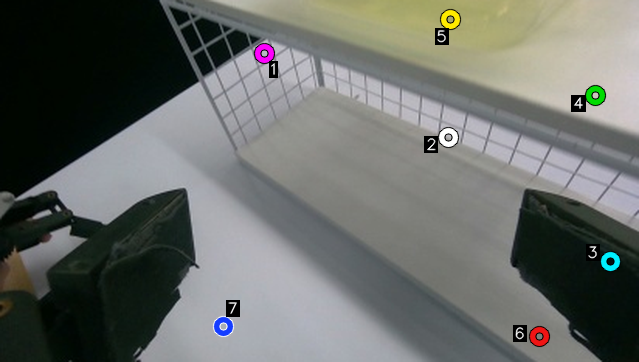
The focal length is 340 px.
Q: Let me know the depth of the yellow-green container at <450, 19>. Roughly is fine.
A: Maybe 153 mm.
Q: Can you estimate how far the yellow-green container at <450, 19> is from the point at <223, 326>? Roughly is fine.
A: roughly 280 mm
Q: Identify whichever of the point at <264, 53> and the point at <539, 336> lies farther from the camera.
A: That would be the point at <264, 53>.
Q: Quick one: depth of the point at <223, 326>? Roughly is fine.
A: It's roughly 289 mm from the lens.
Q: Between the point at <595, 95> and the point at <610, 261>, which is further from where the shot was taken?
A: That would be the point at <595, 95>.
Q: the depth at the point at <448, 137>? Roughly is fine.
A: I'd say 367 mm.
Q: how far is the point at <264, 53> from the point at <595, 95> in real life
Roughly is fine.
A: Approximately 519 mm.
